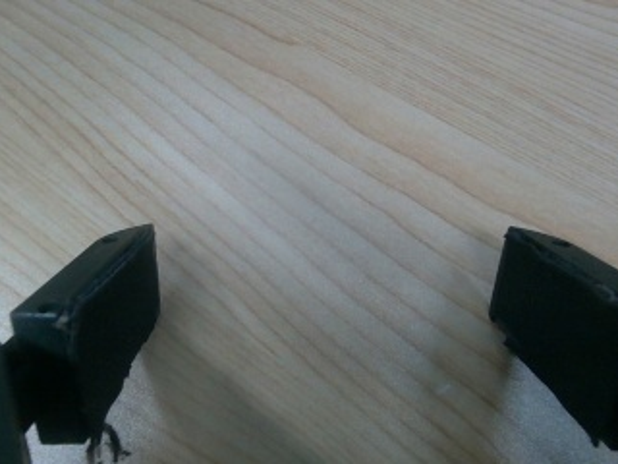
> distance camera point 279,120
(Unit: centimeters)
approx. 13.5 centimeters
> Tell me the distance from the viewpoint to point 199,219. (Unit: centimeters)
approx. 11.4 centimeters
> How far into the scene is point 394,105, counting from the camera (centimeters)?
approx. 13.9 centimeters
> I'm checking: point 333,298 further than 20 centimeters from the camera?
no
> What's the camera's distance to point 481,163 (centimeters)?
approx. 12.8 centimeters
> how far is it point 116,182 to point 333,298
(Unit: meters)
approx. 0.071 meters
